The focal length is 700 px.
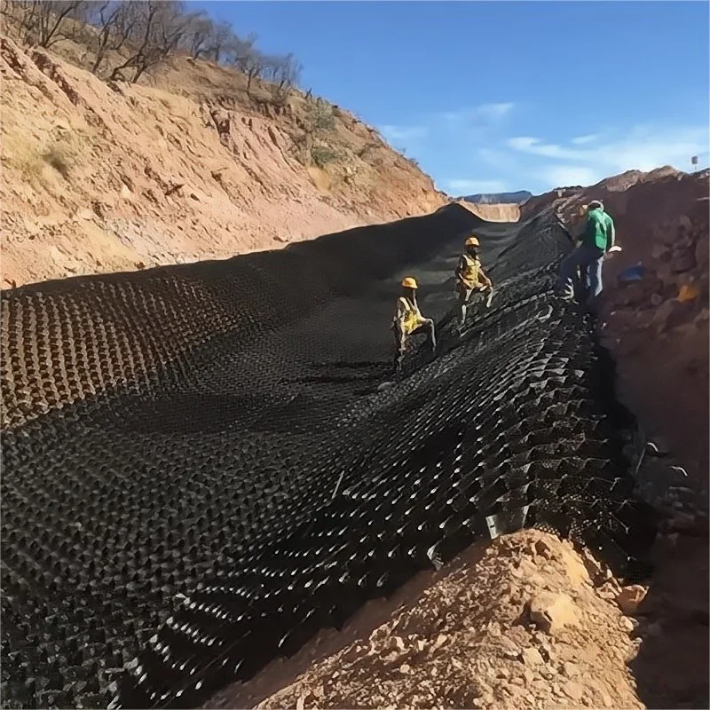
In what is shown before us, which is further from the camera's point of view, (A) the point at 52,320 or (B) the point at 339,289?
(B) the point at 339,289

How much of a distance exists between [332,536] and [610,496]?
2.04 m

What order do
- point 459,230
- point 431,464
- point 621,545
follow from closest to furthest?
1. point 621,545
2. point 431,464
3. point 459,230

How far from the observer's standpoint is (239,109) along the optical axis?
29844 millimetres

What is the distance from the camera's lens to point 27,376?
27.3 feet

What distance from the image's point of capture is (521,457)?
4.56m

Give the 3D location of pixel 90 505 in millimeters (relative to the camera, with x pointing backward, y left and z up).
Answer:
(-6551, 2486, -1416)

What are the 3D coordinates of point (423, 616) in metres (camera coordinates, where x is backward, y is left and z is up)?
(-3.76, -0.37, -1.41)

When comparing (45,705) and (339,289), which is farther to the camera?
(339,289)

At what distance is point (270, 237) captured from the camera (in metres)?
20.8

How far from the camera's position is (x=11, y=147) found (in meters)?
14.1

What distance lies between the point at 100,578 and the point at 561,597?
12.8ft

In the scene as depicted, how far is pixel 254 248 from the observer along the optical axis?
19.4 m

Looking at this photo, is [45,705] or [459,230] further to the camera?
[459,230]

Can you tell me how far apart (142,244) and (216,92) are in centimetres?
1863

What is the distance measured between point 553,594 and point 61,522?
4.63 meters

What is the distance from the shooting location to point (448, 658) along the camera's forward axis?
3.35 meters

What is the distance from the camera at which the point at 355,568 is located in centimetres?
455

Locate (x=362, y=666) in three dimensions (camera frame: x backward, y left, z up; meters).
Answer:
(-3.63, -0.04, -1.63)

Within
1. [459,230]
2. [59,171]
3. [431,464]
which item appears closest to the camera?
[431,464]

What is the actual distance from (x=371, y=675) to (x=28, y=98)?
647 inches

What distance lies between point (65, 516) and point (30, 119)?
12.3 meters

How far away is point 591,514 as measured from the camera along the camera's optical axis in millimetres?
4098
